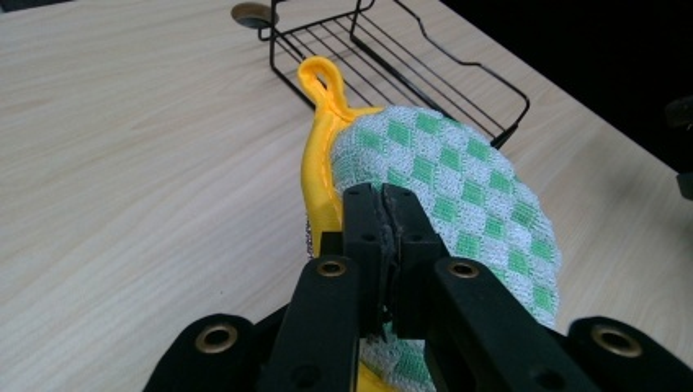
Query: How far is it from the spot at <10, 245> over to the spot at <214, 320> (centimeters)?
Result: It's about 22.2 cm.
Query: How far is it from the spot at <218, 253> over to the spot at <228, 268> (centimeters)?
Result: It's about 1.2 cm.
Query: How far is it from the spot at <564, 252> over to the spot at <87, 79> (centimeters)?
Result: It's about 41.3 cm.
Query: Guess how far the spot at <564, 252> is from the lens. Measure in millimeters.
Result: Roughly 291 mm.
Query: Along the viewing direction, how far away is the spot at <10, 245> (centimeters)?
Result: That's 20.4 cm.
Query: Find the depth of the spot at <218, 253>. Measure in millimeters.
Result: It's roughly 228 mm from the lens.
